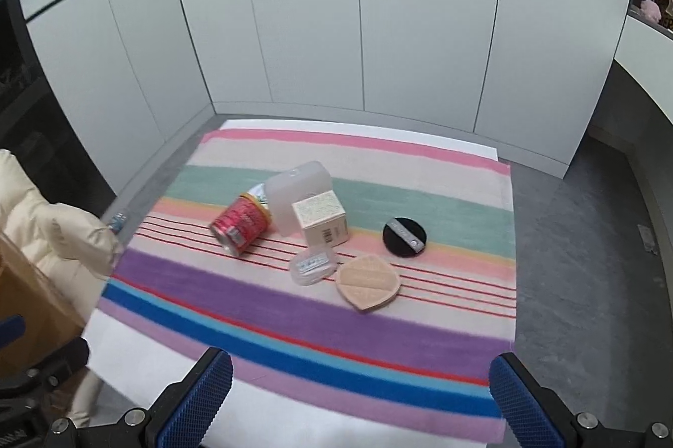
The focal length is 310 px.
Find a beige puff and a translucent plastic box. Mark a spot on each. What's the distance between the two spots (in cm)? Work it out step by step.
Beige puff: at (368, 283), depth ≈ 33.0 cm
Translucent plastic box: at (297, 194), depth ≈ 34.7 cm
Offset across the image ≈ 12.9 cm
Depth offset = 34.7 - 33.0 = 1.7 cm
Distance = sqrt(offset across the image^2 + depth offset^2) = sqrt(12.9^2 + 1.7^2) = 13.0 cm
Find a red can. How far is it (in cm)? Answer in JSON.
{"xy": [241, 224], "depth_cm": 34.4}
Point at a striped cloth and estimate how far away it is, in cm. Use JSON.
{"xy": [317, 314], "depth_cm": 33.1}
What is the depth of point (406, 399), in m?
0.278
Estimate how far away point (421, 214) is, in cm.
40.2
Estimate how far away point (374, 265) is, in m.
0.342
